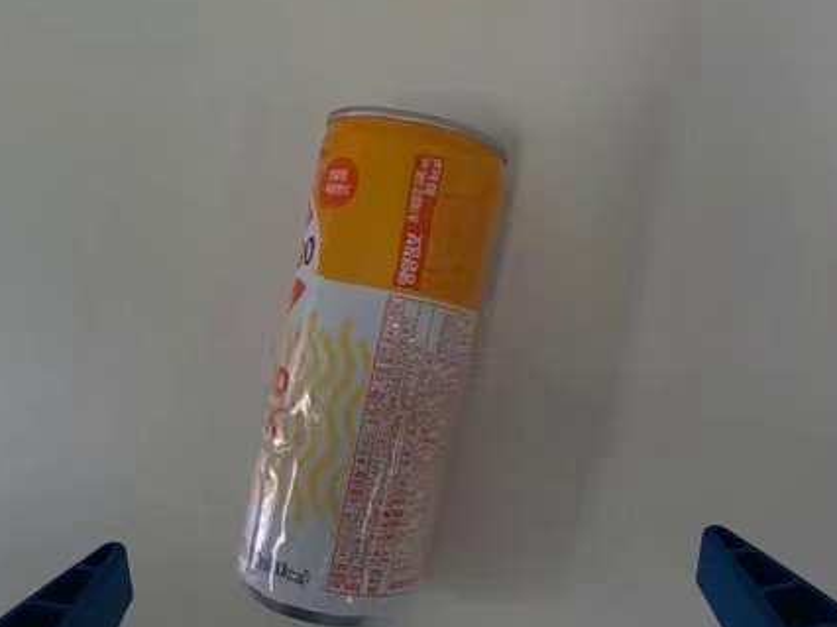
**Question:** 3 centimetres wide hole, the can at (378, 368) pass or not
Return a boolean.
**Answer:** False

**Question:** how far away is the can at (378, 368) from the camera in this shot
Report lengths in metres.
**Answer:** About 0.195 metres

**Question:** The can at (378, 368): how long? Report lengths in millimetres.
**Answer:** About 131 millimetres

